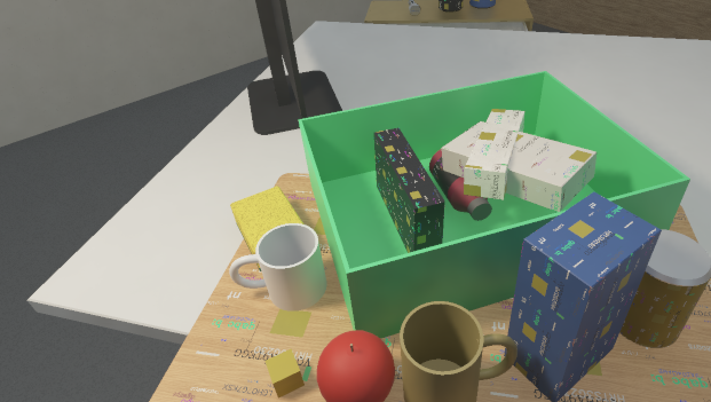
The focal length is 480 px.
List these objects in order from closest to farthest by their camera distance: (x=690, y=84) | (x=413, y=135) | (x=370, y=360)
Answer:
1. (x=370, y=360)
2. (x=413, y=135)
3. (x=690, y=84)

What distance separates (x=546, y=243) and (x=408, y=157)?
10.60 inches

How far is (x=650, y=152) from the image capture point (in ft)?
1.810

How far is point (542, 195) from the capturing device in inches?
21.54

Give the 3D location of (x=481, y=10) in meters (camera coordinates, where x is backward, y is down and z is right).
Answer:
(-1.483, -0.614, 0.407)

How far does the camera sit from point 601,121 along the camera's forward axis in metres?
0.626

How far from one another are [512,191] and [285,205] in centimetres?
30.4

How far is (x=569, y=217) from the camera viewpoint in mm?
404

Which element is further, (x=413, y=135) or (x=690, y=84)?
(x=690, y=84)

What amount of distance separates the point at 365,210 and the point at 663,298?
390mm

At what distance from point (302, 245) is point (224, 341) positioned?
0.138 metres

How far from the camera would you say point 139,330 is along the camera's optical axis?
60.9cm

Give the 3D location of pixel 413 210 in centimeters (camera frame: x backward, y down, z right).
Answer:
(-55.0, 1.0, 6.8)

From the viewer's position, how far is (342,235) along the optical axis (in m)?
0.666

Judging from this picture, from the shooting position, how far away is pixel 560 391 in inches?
17.72

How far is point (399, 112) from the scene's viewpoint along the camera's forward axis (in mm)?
712
